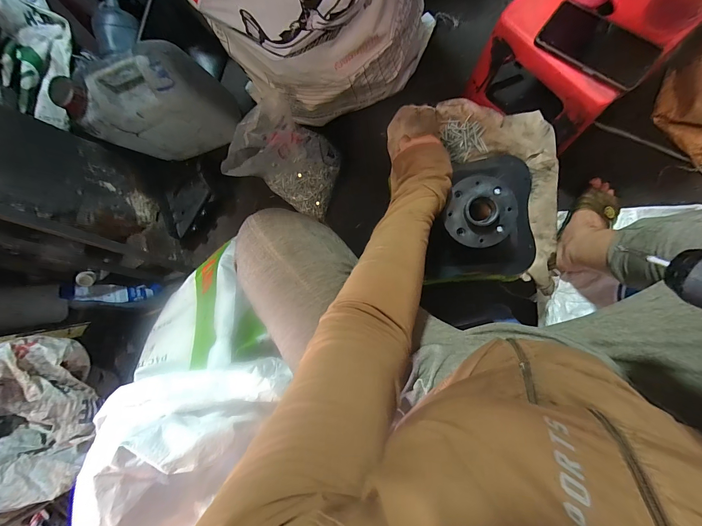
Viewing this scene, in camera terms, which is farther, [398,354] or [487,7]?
[487,7]

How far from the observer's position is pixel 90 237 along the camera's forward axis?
584mm

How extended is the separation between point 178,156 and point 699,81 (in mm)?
1135

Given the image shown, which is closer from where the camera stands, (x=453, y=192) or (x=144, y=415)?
(x=144, y=415)

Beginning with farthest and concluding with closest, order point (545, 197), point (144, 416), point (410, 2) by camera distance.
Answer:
point (410, 2)
point (545, 197)
point (144, 416)

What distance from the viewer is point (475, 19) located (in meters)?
0.772

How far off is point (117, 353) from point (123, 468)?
0.569 meters

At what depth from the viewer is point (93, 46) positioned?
2.716 ft

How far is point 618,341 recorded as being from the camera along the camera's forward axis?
355 mm

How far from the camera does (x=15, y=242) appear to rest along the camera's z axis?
21.34 inches

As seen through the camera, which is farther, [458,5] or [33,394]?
[458,5]

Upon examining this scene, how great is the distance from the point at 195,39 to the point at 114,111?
42.4 cm

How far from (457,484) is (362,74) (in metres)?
0.619

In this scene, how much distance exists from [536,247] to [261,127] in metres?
0.521

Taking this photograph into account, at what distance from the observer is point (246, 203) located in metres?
0.851

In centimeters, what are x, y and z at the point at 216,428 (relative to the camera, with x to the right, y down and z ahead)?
(-15.0, 18.5, 35.2)

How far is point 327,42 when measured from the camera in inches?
19.18

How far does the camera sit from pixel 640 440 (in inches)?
7.10

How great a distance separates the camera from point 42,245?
23.82 inches

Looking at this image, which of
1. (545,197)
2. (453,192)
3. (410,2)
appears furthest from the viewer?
(410,2)

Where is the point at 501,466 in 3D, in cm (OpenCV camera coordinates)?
(7.5, 10.2, 15.7)

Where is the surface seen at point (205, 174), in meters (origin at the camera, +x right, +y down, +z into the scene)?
(-0.356, -0.216, 0.767)

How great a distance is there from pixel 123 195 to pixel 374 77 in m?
0.637
